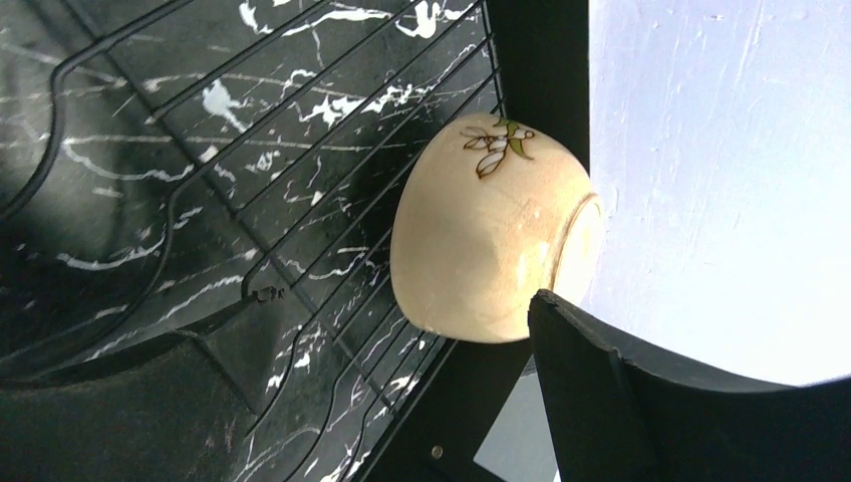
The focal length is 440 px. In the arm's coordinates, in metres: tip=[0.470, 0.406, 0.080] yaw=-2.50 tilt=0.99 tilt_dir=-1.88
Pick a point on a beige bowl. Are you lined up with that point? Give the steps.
Beige bowl: pixel (498, 228)
Where the gripper would land, going straight down: (296, 256)
Offset right in the picture ≈ 0.051 m
Offset up in the picture ≈ 0.013 m
Picture right, in the arm's axes = (cos(yaw), sin(yaw)) = (cos(-2.50), sin(-2.50)) = (-0.801, -0.598)
Picture up, in the arm's axes = (-sin(yaw), cos(yaw)) = (0.598, -0.801)
Move = offset right × picture right + offset up × picture up = 0.051 × (-0.801, -0.598) + 0.013 × (0.598, -0.801) = (-0.033, -0.041) m
Goal = tip + move = (0.470, 0.406) + (-0.033, -0.041) = (0.437, 0.365) m
Length of the move = √((-0.033)² + (-0.041)²) = 0.053 m
Lined up (within 0.02 m)? 0.053 ≥ 0.02, so no
